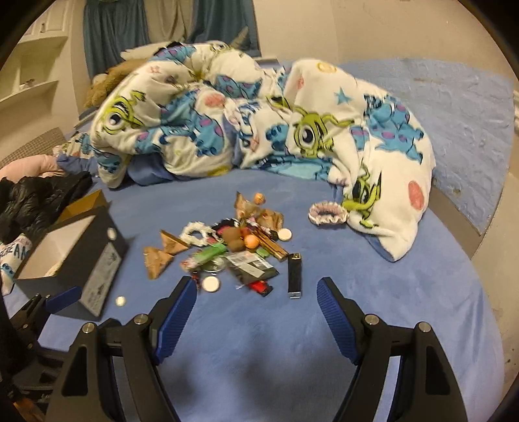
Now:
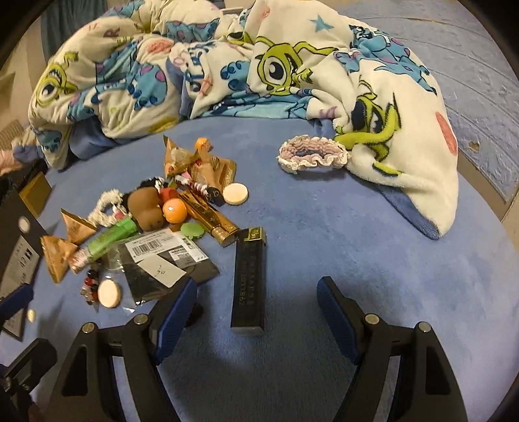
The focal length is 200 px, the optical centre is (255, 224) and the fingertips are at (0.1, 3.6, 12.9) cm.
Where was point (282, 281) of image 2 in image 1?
[310, 279]
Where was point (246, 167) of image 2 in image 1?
[289, 218]
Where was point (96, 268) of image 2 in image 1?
[198, 270]
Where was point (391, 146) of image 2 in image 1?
[372, 210]
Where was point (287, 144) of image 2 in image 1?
[314, 206]
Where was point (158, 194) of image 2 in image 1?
[240, 231]
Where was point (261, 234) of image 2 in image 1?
[300, 256]
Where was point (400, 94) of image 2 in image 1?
[386, 172]
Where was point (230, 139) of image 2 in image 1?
[277, 195]
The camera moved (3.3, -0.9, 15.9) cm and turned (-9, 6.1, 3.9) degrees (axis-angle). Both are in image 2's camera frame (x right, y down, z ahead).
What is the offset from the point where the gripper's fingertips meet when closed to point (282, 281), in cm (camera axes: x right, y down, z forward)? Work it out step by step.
In image 1: (310, 279)
Lens distortion: too large to triangulate
Depth by eye ≈ 12.5 cm
Right of the camera = (x - centre x) · depth / focal length = (282 - 255) · 12.5 / 200 = 1.7 cm
Down from the camera = (y - centre y) · depth / focal length = (281 - 224) · 12.5 / 200 = 3.6 cm
From the fingertips = (right, down, depth) - fingertips = (1.7, 3.6, 12.5) - (0.1, 3.6, 12.9) = (1.6, 0.0, -0.4) cm
If I closed now, would that point be between the fingertips? yes
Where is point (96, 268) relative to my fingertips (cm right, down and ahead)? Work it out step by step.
In image 1: (198, 270)
Lens distortion: too large to triangulate
Depth by eye ≈ 14.2 cm
Right of the camera ≈ -15.3 cm
Down from the camera ≈ 4.3 cm
From the fingertips = (right, down, depth) - fingertips = (-15.3, 4.3, 14.2) - (0.1, 3.6, 12.9) = (-15.4, 0.7, 1.3) cm
If I closed now, would that point be between the fingertips? no
